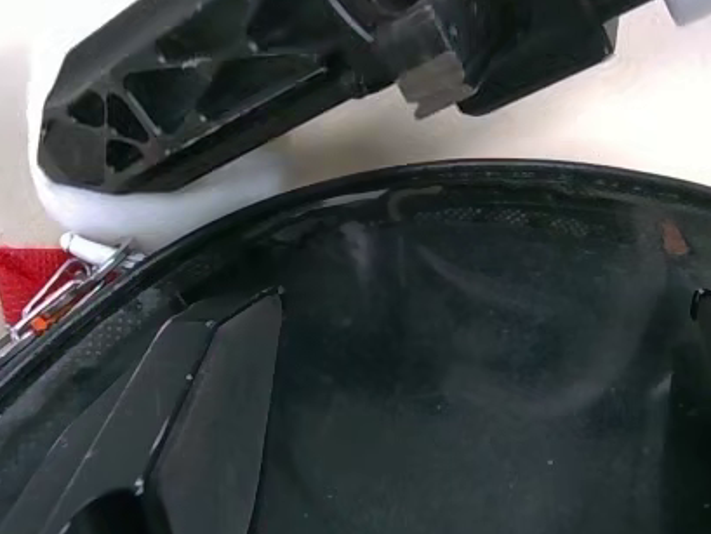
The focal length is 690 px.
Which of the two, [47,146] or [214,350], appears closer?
[214,350]

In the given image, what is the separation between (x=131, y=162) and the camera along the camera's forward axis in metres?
0.12

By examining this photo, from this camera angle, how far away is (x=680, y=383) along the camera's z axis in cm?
10.0

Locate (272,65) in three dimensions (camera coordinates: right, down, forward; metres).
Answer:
(-0.011, -0.028, 0.097)

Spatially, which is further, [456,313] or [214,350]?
[456,313]

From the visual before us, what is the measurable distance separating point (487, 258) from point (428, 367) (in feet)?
0.08

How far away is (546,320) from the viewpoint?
0.11 metres

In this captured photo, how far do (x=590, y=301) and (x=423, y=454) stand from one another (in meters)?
0.04

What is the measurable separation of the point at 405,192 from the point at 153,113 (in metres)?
0.04

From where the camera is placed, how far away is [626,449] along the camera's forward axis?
9.6 centimetres

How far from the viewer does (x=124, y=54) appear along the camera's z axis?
0.10 metres

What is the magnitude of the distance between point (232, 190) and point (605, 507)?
8.4 cm

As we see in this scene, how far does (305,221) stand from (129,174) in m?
0.03

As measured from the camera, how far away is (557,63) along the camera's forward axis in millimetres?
100

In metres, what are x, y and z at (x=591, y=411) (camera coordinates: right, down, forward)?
(0.035, 0.022, 0.100)

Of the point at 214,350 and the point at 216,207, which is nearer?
the point at 214,350

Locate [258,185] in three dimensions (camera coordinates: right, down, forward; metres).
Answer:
(-0.018, -0.016, 0.135)

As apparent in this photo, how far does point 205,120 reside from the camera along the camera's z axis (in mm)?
105

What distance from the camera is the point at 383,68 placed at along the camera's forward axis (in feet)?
0.30

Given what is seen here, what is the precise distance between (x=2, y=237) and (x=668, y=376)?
13.0cm

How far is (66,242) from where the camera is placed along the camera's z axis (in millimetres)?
130
